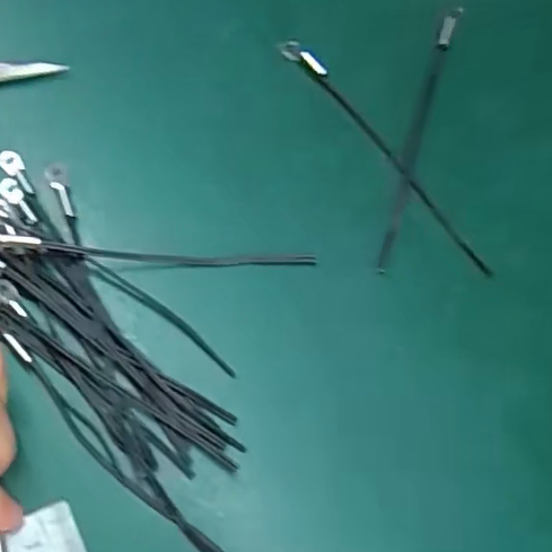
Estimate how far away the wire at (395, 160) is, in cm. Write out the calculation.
Edges: (284, 44), (492, 273)
Actual size ~ 12.3 cm
Size in the image = sqrt((492 - 284)**2 + (273 - 44)**2) = 309 px
Focal length ~ 700 px
Depth = focal length * actual size / size in the image = 700 * 12.3 / 309 = 27.9 cm
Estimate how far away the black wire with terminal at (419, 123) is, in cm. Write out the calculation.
Edges: (450, 10), (379, 271)
Actual size ~ 10.8 cm
Size in the image = sqrt((450 - 379)**2 + (271 - 10)**2) = 270 px
Depth = focal length * actual size / size in the image = 700 * 10.8 / 270 = 28.0 cm
